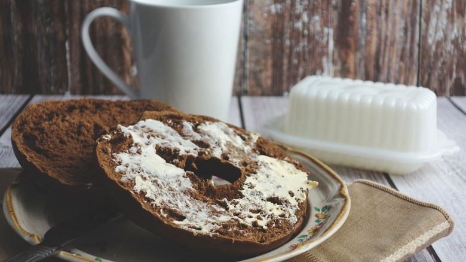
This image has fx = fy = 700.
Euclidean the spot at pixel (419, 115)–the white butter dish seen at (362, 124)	4.0 cm
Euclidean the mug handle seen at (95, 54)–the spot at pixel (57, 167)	17.2 cm
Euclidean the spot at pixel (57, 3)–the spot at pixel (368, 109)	29.3 cm
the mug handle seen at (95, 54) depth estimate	55.1 cm
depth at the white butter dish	49.8 cm
